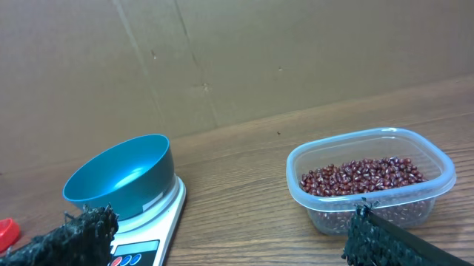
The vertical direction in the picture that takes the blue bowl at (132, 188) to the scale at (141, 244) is down.
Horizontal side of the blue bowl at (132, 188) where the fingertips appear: right
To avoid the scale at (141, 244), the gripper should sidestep right.
